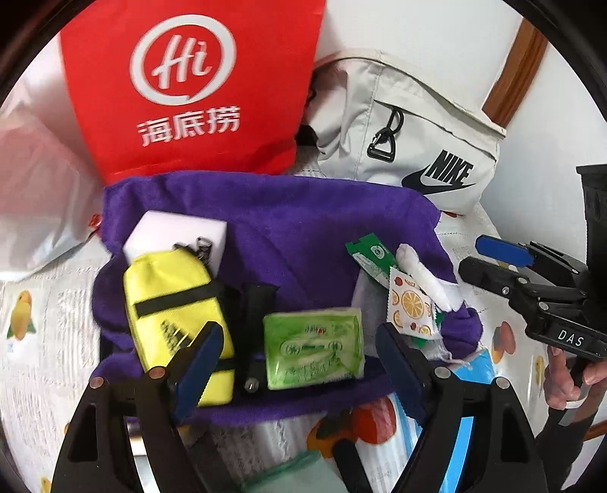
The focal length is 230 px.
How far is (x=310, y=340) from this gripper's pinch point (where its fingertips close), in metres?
0.033

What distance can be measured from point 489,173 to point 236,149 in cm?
38.2

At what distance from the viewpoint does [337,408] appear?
13.7 centimetres

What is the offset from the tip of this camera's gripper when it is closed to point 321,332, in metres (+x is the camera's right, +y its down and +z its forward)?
(0.016, 0.014, 0.029)

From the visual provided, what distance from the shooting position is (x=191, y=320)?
134 millimetres

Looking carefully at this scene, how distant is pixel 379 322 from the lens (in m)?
0.192

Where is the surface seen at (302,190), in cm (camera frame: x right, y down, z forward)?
(0.4, -7.7, 23.5)

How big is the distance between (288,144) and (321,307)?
172 mm

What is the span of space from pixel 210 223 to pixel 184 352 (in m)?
0.129

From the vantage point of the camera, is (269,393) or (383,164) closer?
(269,393)

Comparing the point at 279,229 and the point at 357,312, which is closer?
the point at 357,312

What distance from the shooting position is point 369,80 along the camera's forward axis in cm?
17.8

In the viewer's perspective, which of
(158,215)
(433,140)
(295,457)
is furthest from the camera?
(433,140)

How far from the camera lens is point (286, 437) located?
0.479ft

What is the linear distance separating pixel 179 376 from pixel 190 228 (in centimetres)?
13.6

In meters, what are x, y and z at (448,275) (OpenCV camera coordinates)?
(0.162, 0.013, 0.216)

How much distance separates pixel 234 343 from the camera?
0.150 metres

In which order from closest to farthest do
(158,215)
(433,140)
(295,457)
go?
(295,457)
(158,215)
(433,140)

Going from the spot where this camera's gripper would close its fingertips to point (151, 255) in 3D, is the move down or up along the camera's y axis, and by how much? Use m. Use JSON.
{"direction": "up", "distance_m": 0.040}

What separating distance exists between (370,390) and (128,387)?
0.149 m

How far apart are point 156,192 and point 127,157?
0.054 meters

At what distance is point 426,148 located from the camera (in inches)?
8.60

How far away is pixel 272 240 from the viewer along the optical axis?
0.224 meters

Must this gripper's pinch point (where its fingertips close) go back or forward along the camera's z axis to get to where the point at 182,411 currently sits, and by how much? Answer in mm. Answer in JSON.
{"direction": "back", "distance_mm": 71}

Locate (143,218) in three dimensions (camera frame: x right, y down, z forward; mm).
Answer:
(-139, -40, 172)

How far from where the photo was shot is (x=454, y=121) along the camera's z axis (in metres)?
0.208

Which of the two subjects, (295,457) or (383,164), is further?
(383,164)
